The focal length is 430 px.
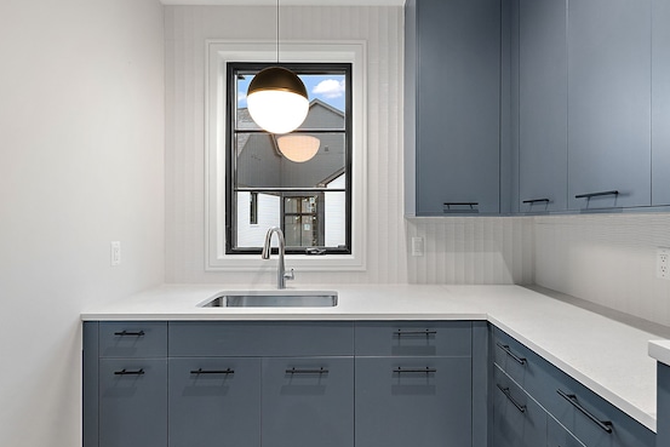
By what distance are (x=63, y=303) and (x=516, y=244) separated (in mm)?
2332

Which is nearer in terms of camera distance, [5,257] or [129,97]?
[5,257]

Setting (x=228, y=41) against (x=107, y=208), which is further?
(x=228, y=41)

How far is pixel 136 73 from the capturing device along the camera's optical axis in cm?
223

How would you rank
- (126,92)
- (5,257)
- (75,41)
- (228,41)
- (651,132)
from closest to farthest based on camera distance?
(651,132), (5,257), (75,41), (126,92), (228,41)

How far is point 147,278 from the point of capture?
7.76 feet

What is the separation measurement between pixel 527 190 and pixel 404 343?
2.91 ft

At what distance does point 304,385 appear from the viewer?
6.05 ft

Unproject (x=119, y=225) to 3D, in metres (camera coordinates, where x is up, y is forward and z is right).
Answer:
(-0.01, 2.08, -1.04)

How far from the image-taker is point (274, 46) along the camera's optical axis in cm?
253

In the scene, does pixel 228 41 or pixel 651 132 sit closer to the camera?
pixel 651 132

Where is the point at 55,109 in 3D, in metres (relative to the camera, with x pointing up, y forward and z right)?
(0.43, 1.62, -1.05)

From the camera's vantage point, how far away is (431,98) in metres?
2.17

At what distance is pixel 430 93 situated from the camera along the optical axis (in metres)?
2.17

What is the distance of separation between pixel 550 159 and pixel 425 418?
1.21 m

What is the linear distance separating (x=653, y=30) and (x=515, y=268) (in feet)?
5.32

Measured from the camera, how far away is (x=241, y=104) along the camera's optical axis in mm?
2679

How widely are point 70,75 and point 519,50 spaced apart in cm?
196

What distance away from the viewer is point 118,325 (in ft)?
6.04

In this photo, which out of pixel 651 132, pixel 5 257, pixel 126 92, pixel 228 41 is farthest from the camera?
pixel 228 41

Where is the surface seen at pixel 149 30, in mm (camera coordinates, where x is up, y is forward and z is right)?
(1053, 2366, -1013)

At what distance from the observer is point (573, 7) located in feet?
5.07

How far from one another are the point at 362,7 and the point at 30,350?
7.68 feet
